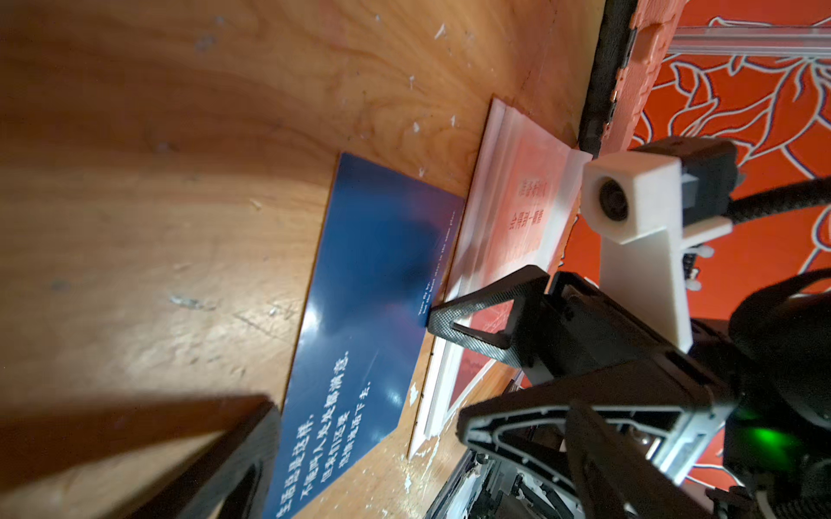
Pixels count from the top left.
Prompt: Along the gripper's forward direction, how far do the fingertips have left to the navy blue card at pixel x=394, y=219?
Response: 0.046 m along the approach axis.

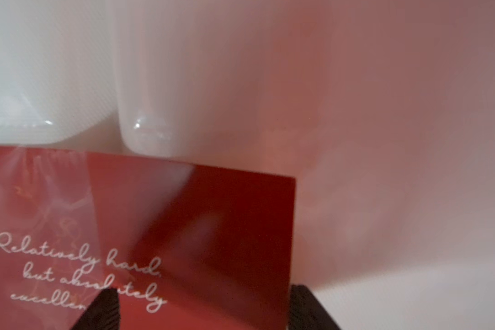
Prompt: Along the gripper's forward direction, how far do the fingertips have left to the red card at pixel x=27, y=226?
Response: 0.020 m along the approach axis.

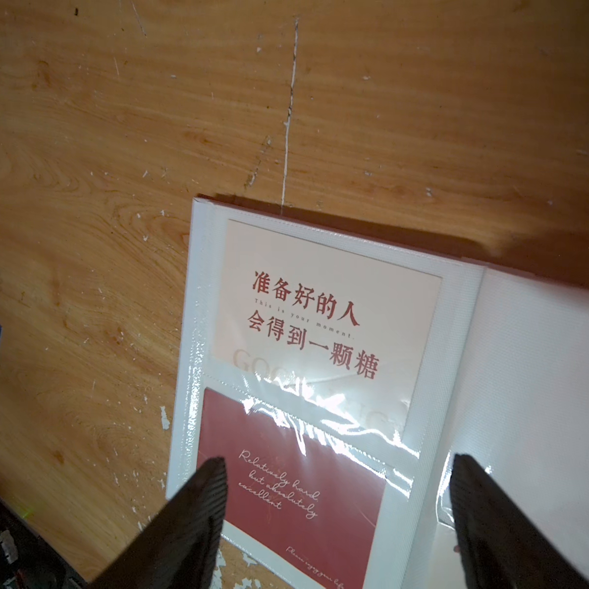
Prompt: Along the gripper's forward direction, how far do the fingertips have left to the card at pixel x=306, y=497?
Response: 0.079 m along the approach axis.

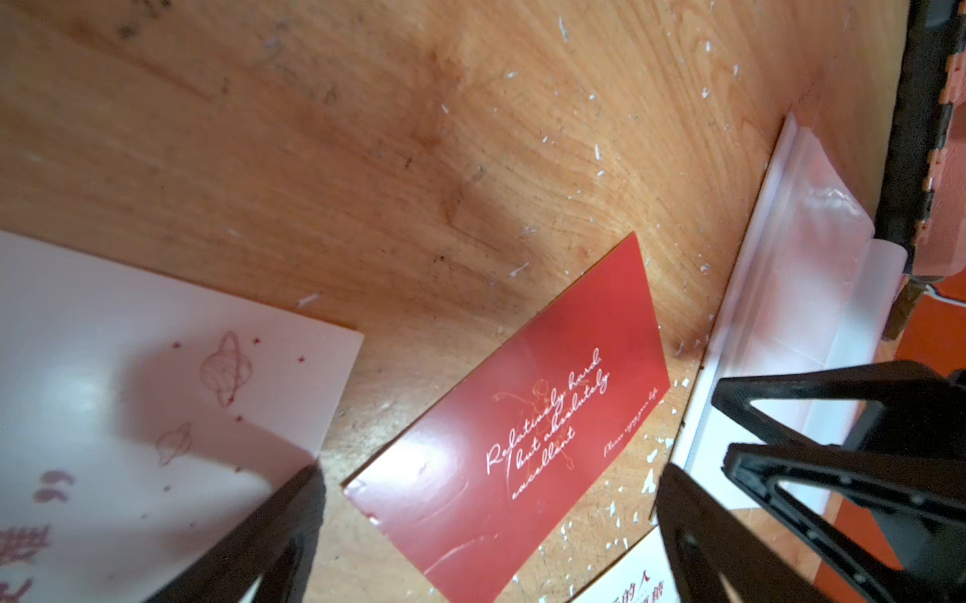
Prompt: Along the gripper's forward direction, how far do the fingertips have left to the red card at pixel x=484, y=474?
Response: 0.022 m along the approach axis.

